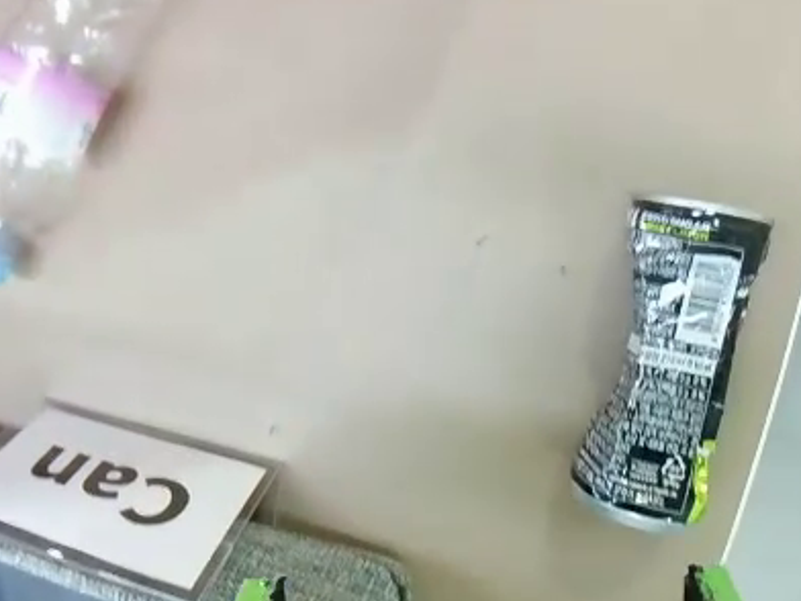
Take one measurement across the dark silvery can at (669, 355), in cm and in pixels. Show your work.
Real size ≈ 11.0 cm
Edges: (630, 526), (704, 204)
Apparent size = √((704 − 630)² + (526 − 204)²) = 330 px
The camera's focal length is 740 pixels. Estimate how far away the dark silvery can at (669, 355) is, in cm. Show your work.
Depth = focal length × real size ÷ apparent size = 740 × 11.0 ÷ 330 = 24.7 cm
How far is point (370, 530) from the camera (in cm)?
30.0
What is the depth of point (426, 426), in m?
0.29
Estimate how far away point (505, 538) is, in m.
0.30
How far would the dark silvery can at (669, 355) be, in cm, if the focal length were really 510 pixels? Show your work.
Depth = focal length × real size ÷ apparent size = 510 × 11.0 ÷ 330 = 17.0 cm
